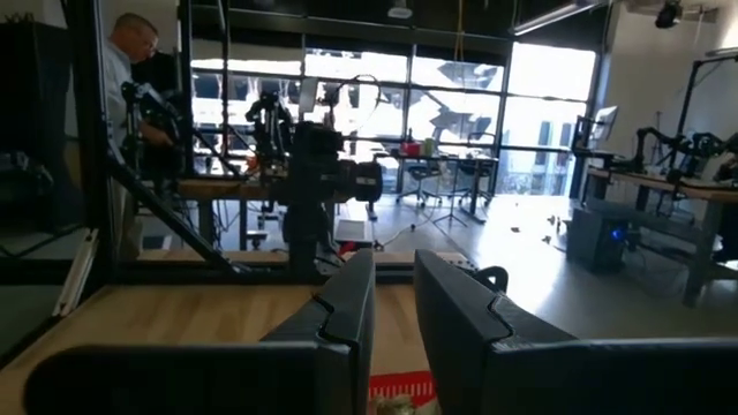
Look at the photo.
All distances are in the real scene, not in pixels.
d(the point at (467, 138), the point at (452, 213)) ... 0.98 m
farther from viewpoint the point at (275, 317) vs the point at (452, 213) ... the point at (452, 213)
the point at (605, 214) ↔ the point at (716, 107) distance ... 1.65 m
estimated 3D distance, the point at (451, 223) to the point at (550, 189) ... 1.61 m
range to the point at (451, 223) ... 4.36 m
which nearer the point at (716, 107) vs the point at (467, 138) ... the point at (716, 107)
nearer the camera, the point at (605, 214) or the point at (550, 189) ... the point at (605, 214)
